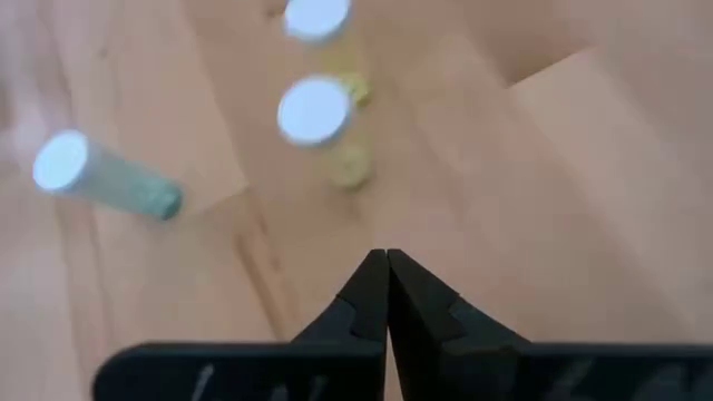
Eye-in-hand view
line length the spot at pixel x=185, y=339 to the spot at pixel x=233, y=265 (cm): 4.3
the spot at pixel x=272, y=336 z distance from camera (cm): 17.2
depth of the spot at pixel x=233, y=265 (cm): 18.5
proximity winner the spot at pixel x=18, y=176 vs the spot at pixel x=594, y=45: spot at pixel x=594, y=45
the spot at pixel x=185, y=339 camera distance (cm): 17.9
